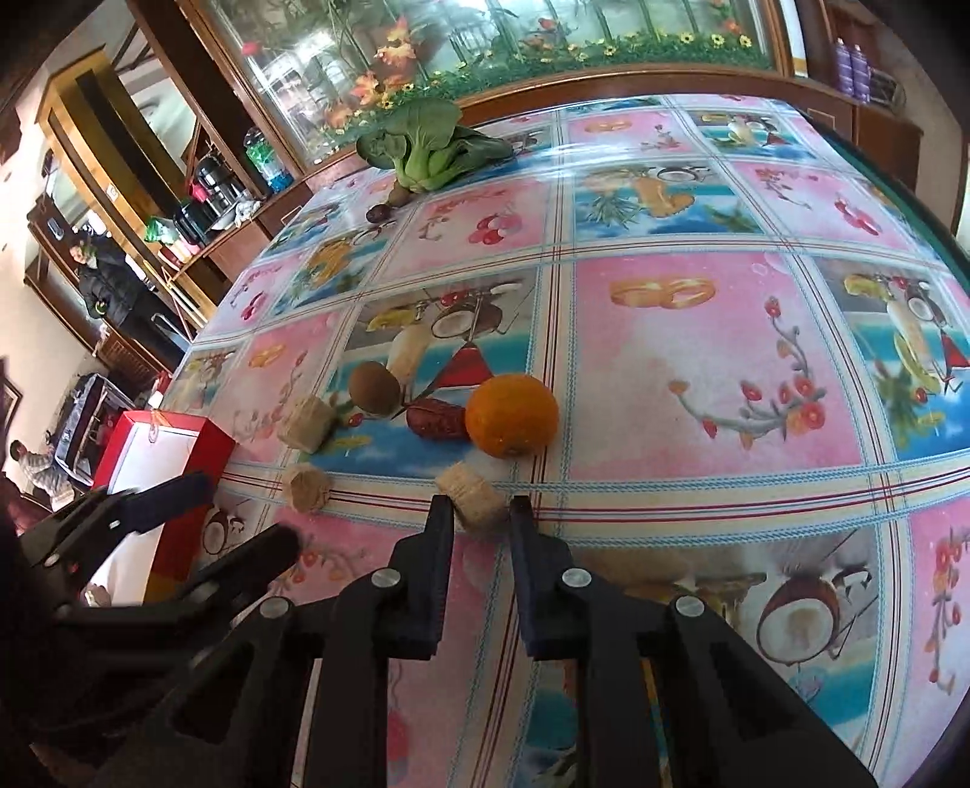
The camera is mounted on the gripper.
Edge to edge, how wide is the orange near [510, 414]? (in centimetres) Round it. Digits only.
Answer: 3
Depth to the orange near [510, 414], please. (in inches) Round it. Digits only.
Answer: 5
